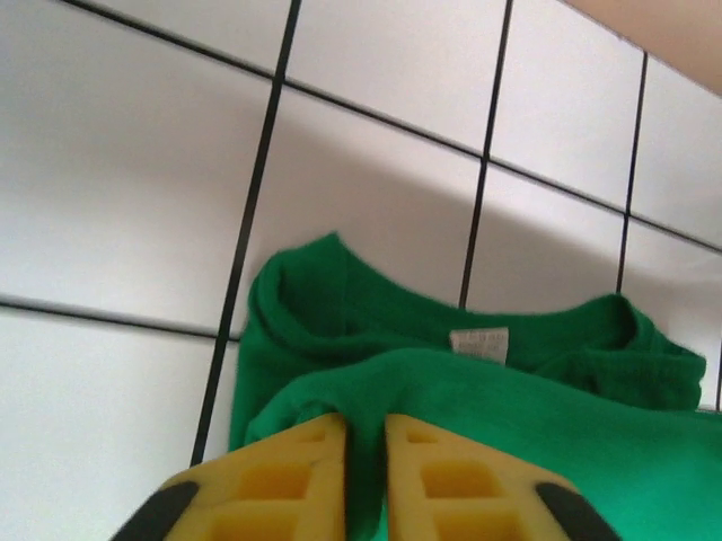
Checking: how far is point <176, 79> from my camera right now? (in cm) About 15.7 centimeters.
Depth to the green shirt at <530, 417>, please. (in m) I'd estimate 0.125 meters.
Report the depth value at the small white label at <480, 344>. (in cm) Around 19.8 centimeters.
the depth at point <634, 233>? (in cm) 24.8 centimeters, roughly.
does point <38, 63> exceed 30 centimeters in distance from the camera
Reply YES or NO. NO
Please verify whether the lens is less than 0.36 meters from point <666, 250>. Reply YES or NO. YES
